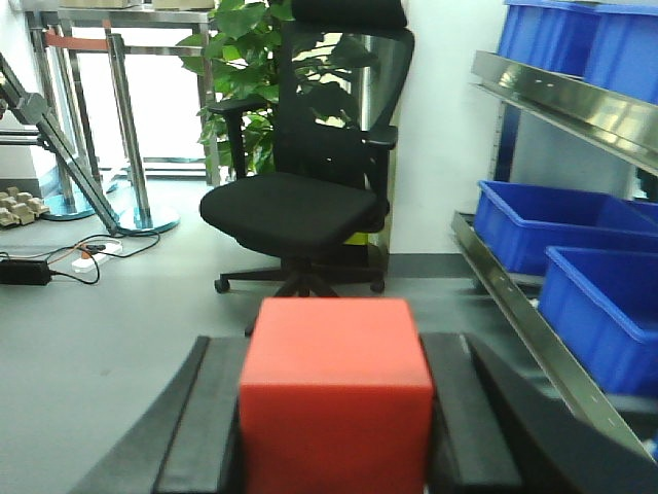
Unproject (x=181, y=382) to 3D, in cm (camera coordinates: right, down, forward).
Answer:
(-2.5, 2.6, 8.6)

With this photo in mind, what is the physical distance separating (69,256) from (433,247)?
150.4 cm

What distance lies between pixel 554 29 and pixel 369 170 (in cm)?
71.7

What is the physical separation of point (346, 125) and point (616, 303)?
38.10 inches

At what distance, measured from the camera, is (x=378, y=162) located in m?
1.491

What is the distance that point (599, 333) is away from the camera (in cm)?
103.3

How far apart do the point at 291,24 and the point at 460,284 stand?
45.70 inches

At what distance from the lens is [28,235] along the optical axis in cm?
233.5

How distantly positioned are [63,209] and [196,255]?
0.839 metres

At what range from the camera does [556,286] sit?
1.187 metres

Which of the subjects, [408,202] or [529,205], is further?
[408,202]

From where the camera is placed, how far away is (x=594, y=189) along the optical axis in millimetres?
1911

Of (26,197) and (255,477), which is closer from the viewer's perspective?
(255,477)

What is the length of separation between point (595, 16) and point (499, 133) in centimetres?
60.1

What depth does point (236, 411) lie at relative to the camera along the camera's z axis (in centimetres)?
8.0

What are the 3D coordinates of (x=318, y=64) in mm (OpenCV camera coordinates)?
(-34, -561, 1744)

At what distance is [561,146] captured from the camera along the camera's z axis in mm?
1871

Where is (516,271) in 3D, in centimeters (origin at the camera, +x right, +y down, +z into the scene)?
(51.8, 11.8, 140.1)

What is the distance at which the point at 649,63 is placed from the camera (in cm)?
88.0

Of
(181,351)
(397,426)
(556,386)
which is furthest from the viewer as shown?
(181,351)

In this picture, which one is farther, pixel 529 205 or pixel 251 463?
pixel 529 205

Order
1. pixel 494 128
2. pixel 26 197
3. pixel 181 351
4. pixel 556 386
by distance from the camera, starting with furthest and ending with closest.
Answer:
pixel 26 197 > pixel 494 128 > pixel 181 351 > pixel 556 386

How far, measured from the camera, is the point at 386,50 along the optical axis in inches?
64.31
